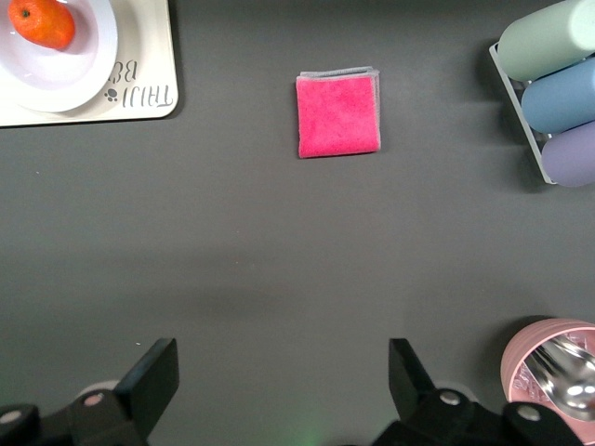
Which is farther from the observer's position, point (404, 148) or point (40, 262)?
point (40, 262)

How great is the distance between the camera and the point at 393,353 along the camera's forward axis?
141 mm

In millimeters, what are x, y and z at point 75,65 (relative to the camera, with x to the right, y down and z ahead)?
(-344, -243, 546)

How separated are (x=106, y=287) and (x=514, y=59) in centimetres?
70.2

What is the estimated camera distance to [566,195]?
55.2cm

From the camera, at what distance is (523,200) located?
0.56 meters

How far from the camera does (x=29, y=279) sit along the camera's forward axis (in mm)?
623

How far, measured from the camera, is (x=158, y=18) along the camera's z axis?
52.6 cm

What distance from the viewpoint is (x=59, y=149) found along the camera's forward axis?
1.893 feet

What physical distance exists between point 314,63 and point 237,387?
0.56m

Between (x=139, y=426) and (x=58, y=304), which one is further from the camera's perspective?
(x=58, y=304)

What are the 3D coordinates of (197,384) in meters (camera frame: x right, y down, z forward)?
(-0.188, 0.292, 0.651)

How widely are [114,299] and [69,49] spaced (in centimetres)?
40.6

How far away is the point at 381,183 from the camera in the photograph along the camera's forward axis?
56.2cm

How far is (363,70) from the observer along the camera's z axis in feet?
1.72

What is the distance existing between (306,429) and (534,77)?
2.184 feet

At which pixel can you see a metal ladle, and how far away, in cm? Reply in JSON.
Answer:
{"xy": [567, 370], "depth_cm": 55.5}

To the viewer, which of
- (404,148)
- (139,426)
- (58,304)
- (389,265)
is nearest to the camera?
(139,426)
